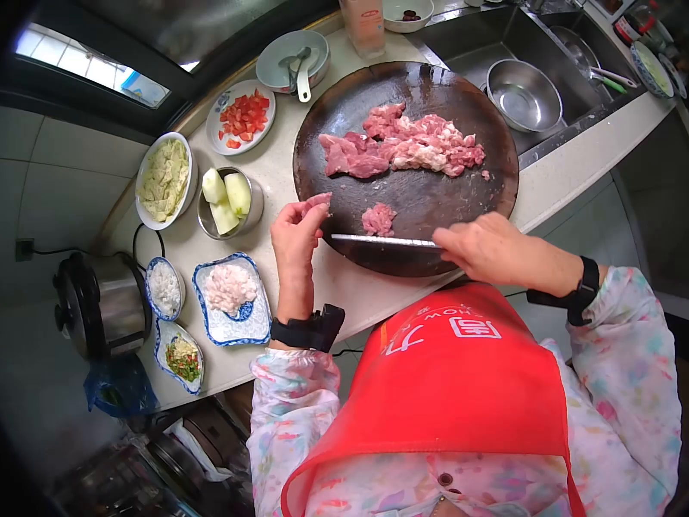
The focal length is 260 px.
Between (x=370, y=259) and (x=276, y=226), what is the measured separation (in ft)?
0.515

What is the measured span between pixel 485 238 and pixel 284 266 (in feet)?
0.760

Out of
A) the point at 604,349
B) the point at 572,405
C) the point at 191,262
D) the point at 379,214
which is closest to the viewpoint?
the point at 572,405

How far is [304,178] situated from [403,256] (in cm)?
21.0

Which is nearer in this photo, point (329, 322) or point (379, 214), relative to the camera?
point (329, 322)

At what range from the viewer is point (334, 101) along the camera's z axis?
411 mm

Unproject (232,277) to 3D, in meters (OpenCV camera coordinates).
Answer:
(-0.223, 0.039, 0.491)

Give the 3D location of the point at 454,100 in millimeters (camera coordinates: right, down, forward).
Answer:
(186, -273, 366)

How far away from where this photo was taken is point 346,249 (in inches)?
16.63

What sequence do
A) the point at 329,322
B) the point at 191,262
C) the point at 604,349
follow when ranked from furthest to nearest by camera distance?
1. the point at 191,262
2. the point at 329,322
3. the point at 604,349

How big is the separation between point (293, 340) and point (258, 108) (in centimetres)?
44.8

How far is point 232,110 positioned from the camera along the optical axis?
472mm

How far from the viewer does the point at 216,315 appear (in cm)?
52.5

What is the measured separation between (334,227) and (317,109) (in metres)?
0.220

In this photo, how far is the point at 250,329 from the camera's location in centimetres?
50.6

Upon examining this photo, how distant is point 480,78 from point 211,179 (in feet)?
2.579

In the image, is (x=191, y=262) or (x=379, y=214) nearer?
(x=379, y=214)

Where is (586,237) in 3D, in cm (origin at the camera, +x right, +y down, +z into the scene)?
(149.4, -12.0, 111.7)

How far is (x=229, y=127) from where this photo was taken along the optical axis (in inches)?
18.79

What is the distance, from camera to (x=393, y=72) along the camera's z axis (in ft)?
1.276

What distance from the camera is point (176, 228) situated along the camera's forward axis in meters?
0.558

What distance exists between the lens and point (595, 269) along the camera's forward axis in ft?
0.599

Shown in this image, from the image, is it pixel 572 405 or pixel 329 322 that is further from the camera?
pixel 329 322
